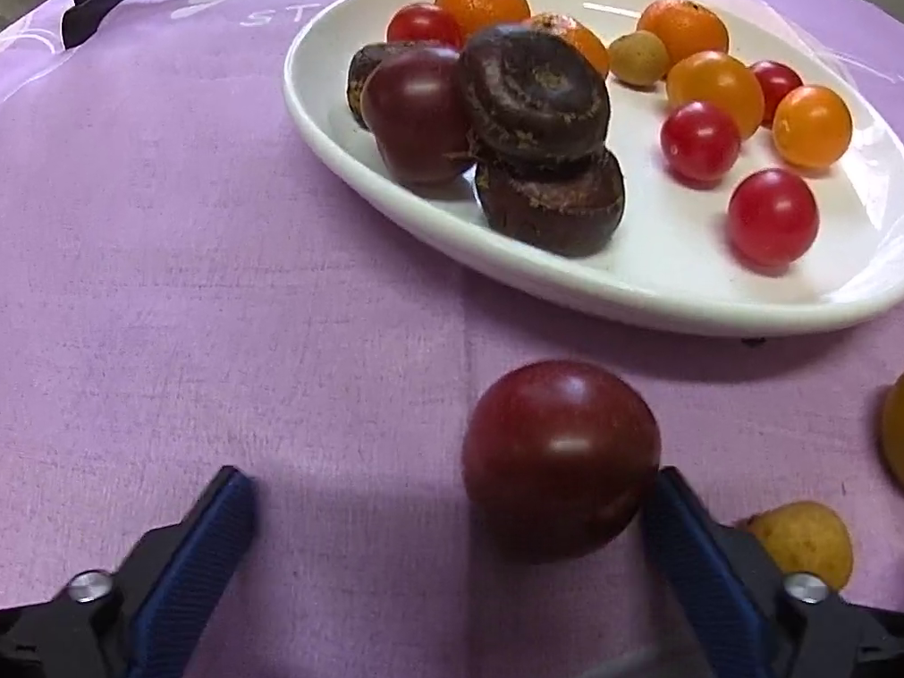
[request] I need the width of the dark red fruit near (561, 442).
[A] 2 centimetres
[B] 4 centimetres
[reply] B
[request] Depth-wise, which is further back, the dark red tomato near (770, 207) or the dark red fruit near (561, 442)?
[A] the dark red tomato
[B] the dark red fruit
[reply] A
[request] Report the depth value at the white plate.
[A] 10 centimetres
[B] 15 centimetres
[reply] B
